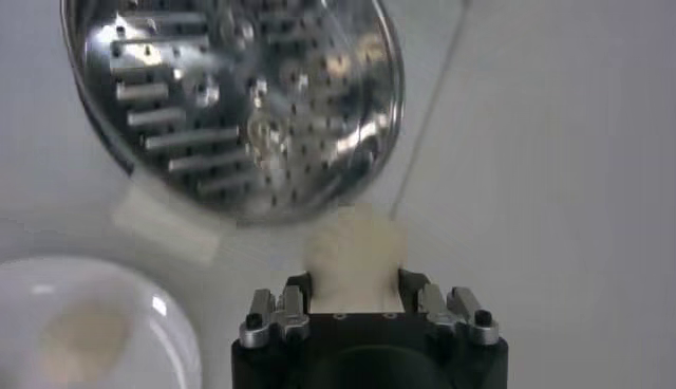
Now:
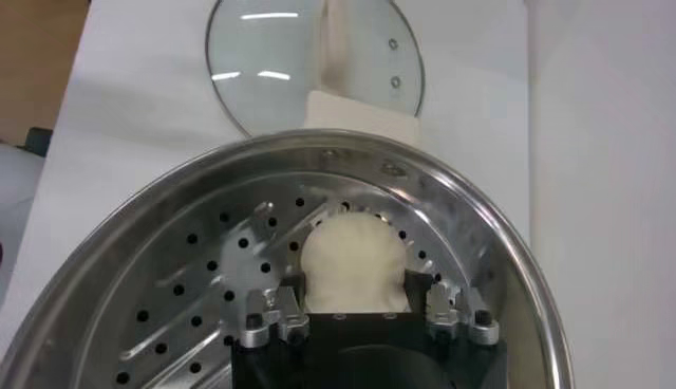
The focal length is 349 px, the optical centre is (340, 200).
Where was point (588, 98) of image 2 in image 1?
[477, 65]
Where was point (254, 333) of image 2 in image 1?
on the gripper
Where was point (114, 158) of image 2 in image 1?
out of view
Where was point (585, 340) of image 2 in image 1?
[423, 212]
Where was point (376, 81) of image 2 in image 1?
out of view
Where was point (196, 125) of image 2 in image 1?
out of view
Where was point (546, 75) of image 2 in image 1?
[459, 50]
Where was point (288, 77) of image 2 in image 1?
out of view
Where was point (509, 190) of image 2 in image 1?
[409, 111]
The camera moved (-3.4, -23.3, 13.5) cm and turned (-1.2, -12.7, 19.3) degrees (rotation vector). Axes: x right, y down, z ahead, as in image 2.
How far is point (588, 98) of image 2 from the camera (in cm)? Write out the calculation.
Match in image 1: (477, 65)
Lens distortion: small
Without the rotation = (477, 65) rotated by (1.2, 12.7, -19.3) degrees = (514, -14)
Disparity in y = -14 - 98 = -112 px
Pixels from centre = -14 - 200 = -214 px
Depth = (focal length × move down - pixels from centre × move ahead) / disparity = (349 × (-23.3) - (-214) × 13.5) / (-112) = (-8131.7 - (-2889)) / (-112) = -5242.7 / (-112) = 46.8 cm
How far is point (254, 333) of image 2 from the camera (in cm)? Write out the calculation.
Match in image 1: it moves with the camera, so can't triangulate
Depth ≈ 14.5 cm
